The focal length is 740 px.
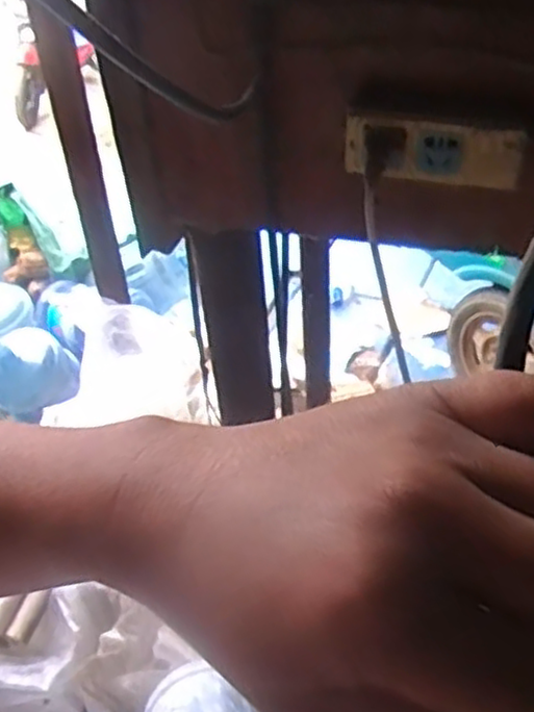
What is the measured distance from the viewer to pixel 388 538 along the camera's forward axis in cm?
14.8

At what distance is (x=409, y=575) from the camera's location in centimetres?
14.4

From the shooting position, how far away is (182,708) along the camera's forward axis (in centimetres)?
117.3

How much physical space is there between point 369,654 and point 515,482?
0.051 m

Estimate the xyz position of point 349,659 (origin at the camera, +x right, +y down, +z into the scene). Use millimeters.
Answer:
(16, 60, 144)

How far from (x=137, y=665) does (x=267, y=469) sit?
53.53 inches

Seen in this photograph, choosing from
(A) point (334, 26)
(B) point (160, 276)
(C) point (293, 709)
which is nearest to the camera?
(C) point (293, 709)

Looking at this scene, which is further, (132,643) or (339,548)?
(132,643)

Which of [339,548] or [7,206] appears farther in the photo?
[7,206]

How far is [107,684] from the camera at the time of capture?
1.408 metres

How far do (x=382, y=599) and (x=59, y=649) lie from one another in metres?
1.557

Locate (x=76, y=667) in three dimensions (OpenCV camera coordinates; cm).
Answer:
(-38.9, 63.6, 147.0)

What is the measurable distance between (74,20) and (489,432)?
0.232 m

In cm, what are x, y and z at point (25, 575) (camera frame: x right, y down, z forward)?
(-8.5, 7.7, 25.5)

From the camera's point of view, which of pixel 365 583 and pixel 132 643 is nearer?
pixel 365 583

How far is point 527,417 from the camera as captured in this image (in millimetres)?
173

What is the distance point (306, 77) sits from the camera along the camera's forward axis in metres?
0.567

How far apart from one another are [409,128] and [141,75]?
0.854 ft

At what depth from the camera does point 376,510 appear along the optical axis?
0.499 ft

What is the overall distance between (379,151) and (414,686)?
0.477 meters

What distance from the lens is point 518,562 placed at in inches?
5.87

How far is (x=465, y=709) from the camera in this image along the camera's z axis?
147mm

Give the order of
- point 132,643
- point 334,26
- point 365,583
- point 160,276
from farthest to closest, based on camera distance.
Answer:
1. point 160,276
2. point 132,643
3. point 334,26
4. point 365,583
